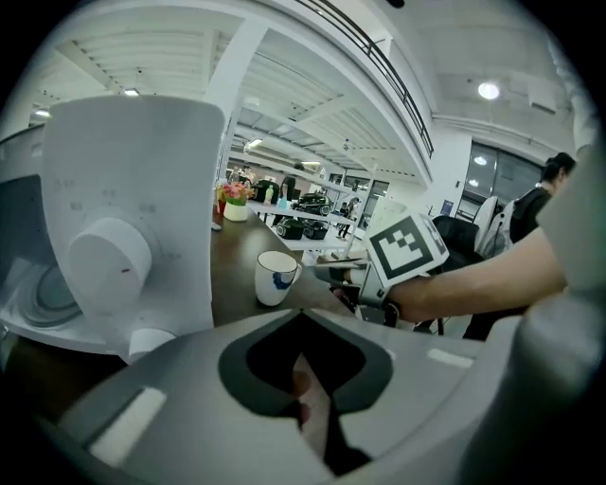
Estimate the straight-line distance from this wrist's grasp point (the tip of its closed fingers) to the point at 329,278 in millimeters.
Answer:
107

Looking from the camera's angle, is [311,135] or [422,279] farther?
[311,135]

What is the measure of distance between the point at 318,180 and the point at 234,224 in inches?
45.50

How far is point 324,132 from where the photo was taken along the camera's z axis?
2.92 metres

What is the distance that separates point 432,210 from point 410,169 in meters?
1.55

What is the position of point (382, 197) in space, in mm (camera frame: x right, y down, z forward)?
(2784, -1531, 4358)

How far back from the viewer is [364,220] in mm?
5281

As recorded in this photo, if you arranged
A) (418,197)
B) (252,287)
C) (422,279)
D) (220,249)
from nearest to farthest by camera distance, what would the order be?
(422,279) → (252,287) → (220,249) → (418,197)

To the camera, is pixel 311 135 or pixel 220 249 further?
pixel 311 135

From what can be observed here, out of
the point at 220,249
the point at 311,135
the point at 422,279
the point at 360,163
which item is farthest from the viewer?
the point at 360,163

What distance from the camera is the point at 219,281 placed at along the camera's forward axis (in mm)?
289

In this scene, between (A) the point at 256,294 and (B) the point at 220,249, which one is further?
(B) the point at 220,249

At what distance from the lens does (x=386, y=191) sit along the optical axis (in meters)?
4.56

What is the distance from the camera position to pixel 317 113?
1.91 metres

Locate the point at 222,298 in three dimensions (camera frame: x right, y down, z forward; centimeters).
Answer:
(-15.2, 11.1, 25.2)

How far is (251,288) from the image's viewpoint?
1.000 ft

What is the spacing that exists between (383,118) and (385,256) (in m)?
2.35

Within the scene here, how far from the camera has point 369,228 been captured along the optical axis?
4.76 metres

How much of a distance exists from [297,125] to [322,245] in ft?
4.62

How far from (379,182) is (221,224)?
583.4 centimetres

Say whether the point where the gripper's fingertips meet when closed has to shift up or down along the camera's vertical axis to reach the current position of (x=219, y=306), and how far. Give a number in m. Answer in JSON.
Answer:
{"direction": "down", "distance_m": 0.066}

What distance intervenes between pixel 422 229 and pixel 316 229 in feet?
6.03

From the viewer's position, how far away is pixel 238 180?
43.49 inches

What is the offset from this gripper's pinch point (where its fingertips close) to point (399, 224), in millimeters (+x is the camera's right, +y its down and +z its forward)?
(94, -72, 20)

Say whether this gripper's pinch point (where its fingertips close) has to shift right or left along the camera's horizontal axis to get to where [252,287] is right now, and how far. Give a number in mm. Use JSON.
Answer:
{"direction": "left", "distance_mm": 116}

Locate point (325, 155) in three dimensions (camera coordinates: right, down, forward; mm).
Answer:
(361, -1245, 1854)

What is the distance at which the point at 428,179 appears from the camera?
10.122ft
